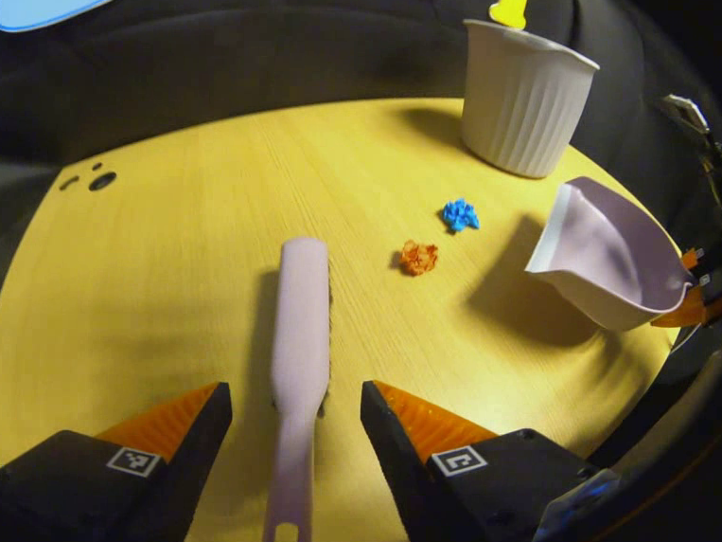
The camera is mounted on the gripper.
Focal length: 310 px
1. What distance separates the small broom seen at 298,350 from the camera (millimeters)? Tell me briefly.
The camera is 170 mm from the small broom seen at 298,350.
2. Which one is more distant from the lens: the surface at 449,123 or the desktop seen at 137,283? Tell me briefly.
The surface at 449,123 is the farther one.
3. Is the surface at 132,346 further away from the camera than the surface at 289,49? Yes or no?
No.
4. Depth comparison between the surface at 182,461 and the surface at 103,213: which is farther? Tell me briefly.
The surface at 103,213, I'd say.
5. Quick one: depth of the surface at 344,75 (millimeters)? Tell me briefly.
Looks like 465 mm.
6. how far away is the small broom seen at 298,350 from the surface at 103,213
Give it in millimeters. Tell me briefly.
~354 mm
